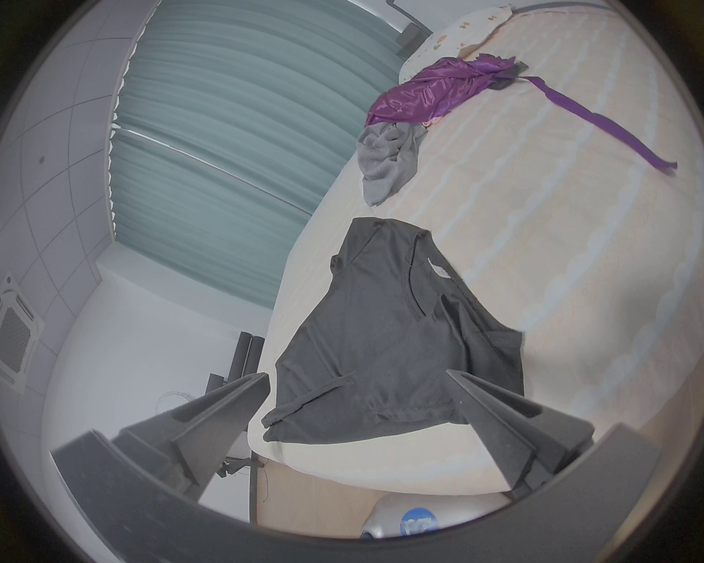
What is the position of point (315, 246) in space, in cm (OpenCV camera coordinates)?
(-16.6, -16.1, 84.8)

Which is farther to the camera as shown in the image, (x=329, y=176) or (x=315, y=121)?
(x=329, y=176)

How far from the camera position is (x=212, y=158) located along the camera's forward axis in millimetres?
1237

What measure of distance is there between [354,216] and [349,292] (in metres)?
0.281

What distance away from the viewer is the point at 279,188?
1.528 metres

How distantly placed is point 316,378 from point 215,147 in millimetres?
1903

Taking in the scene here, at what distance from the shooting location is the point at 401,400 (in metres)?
0.182

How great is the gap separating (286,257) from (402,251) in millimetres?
1979

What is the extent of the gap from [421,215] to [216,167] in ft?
6.183

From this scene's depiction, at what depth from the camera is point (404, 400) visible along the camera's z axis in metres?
0.178

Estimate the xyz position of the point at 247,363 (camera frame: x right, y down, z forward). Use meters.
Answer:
(-1.257, 0.987, 2.002)

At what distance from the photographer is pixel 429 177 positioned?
30.2 cm

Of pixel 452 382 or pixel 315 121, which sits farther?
pixel 315 121

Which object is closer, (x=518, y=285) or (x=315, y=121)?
(x=518, y=285)

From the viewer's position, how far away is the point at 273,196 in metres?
1.571

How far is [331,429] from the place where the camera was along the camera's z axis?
0.819ft

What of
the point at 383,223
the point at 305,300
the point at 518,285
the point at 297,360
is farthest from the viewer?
the point at 305,300

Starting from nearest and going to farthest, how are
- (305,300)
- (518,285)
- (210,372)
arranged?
(518,285) → (305,300) → (210,372)

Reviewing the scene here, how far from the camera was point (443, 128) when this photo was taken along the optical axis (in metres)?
0.316

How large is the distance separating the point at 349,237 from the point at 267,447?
2.225 ft

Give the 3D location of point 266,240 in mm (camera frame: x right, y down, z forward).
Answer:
(-910, -432, 1900)

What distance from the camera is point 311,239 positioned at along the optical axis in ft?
3.297

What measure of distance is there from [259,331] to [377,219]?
2.617 m
